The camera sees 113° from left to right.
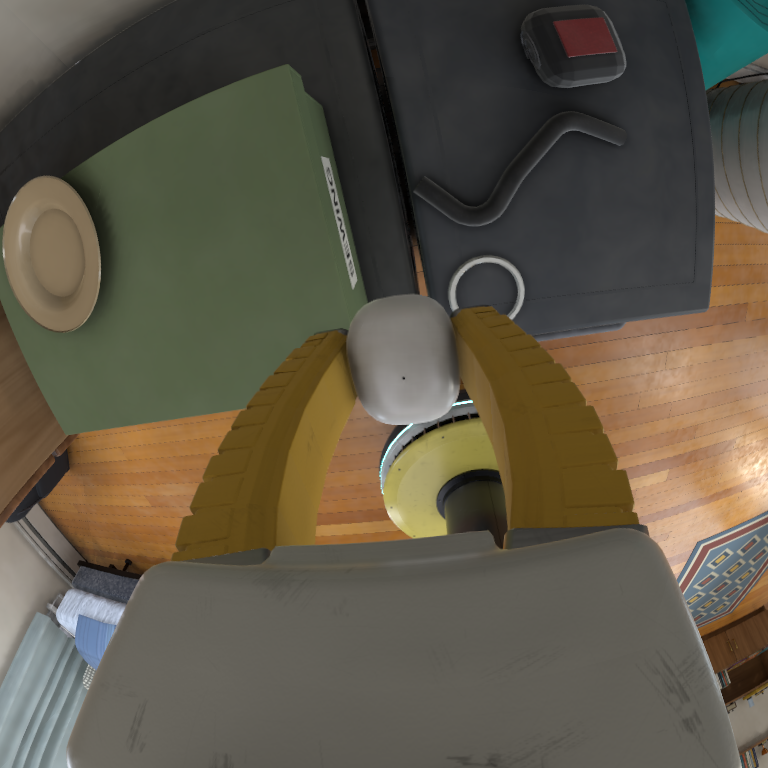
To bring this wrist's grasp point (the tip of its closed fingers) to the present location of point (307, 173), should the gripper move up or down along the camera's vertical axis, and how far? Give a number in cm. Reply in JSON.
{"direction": "up", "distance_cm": 10.1}

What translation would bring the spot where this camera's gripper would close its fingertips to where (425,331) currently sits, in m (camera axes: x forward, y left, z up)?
(-0.027, -0.006, 0.005)

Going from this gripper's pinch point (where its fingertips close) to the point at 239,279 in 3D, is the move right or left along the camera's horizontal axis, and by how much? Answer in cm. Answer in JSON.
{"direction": "left", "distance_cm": 9.7}

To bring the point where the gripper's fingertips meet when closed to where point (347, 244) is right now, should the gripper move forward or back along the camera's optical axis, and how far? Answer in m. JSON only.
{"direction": "forward", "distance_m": 0.116}

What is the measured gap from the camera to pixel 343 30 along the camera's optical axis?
0.223m

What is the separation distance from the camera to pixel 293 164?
187mm

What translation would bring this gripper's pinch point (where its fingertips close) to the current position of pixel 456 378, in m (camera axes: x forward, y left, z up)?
(-0.014, -0.020, -0.012)

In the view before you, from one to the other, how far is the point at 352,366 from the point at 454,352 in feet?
0.132

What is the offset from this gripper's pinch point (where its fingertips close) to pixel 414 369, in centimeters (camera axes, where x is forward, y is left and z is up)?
(-2.0, -0.3, -0.9)

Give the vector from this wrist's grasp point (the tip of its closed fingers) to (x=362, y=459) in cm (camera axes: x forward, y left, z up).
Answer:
(101.7, 7.5, -24.6)

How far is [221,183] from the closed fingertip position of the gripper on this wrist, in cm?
14.7

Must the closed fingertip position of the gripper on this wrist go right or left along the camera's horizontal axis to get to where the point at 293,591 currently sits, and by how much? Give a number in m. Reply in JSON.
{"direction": "left", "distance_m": 0.021}

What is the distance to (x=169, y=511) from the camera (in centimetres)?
140.3

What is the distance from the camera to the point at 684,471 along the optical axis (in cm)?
118.1

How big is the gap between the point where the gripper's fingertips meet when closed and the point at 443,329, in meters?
0.029

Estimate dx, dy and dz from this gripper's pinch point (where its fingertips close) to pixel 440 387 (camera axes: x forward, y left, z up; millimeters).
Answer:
(-16, -13, -15)

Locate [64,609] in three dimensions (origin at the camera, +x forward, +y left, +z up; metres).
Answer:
(1.267, 1.619, -1.143)

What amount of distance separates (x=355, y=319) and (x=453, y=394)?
4.9 cm

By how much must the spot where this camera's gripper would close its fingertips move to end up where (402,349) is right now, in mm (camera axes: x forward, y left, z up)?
(-24, 2, -1)

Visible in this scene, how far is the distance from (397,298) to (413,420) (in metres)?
0.051
